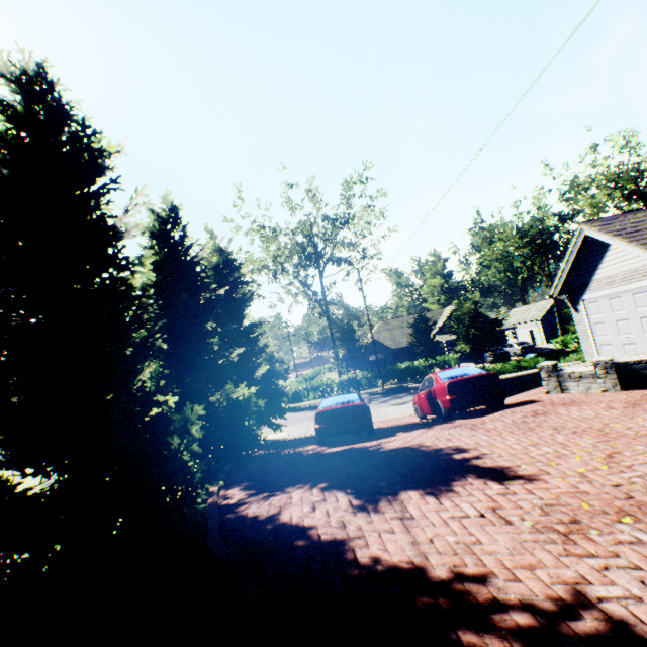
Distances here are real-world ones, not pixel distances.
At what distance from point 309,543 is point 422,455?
3.31 metres

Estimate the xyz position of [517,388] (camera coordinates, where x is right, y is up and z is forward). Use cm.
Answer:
(872, -294, 1457)

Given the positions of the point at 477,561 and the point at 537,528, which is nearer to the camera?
the point at 477,561

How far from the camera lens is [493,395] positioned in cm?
950

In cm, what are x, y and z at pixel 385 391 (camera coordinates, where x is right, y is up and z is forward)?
(566, -622, 2947)

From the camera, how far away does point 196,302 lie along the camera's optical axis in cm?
1280

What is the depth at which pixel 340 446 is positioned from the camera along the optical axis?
32.6ft

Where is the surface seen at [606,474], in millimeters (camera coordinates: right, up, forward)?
(3954, -2115, 4527)

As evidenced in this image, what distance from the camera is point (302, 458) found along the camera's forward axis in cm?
944

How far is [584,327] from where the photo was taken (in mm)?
14391

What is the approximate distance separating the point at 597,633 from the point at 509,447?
4.16 m

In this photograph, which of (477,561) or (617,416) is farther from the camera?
(617,416)

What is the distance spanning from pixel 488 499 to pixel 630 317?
12.3 meters

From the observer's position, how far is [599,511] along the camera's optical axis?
3768mm

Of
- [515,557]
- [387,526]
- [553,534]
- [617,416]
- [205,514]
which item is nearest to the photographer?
[515,557]

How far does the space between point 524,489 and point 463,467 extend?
124 cm

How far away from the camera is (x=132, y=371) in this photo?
6.89 metres

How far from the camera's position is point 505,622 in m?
2.63

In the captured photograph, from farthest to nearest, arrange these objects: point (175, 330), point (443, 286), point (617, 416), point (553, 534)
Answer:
point (443, 286) → point (175, 330) → point (617, 416) → point (553, 534)

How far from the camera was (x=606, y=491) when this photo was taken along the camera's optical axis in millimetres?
4121

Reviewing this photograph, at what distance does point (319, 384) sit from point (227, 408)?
22.4 meters

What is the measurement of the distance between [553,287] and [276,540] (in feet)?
52.7
